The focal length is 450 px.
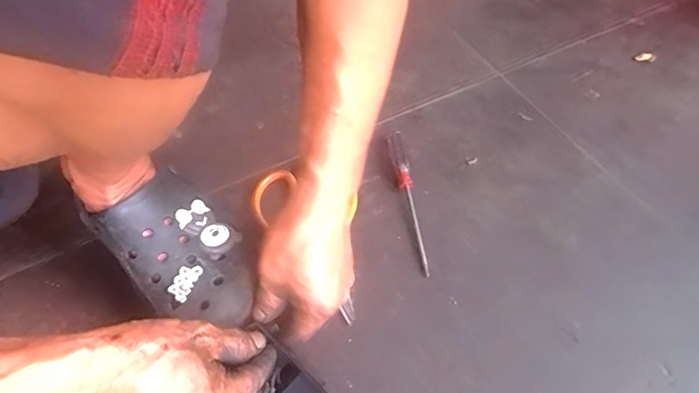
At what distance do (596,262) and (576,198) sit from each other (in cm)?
7.3

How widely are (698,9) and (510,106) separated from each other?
0.375 meters

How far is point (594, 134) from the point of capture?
508mm

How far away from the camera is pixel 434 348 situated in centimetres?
37.5

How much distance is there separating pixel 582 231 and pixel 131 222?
413mm

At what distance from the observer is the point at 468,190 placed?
0.468m

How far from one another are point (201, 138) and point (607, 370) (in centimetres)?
45.9

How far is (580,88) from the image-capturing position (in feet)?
1.823

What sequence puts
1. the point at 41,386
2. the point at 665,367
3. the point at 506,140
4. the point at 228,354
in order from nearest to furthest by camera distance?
the point at 41,386, the point at 228,354, the point at 665,367, the point at 506,140

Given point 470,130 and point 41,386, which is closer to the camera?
point 41,386

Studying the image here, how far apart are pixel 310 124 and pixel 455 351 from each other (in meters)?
0.223

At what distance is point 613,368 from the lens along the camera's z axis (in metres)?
0.364

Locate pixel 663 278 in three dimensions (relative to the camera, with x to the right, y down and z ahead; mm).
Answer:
(288, 76, 411)

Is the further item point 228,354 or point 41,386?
point 228,354

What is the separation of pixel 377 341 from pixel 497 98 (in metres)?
0.333

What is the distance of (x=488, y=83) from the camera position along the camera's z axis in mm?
563

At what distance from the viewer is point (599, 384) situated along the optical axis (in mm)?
356

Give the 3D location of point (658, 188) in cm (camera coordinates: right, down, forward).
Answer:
(32.3, -0.9, 46.8)

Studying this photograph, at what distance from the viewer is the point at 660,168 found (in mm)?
478

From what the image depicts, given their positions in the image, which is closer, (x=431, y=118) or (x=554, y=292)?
(x=554, y=292)

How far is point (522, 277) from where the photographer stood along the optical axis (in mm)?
413

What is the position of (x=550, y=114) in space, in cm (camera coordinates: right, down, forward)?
(23.7, -9.6, 52.8)

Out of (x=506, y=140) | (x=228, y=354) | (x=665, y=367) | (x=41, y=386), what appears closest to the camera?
(x=41, y=386)
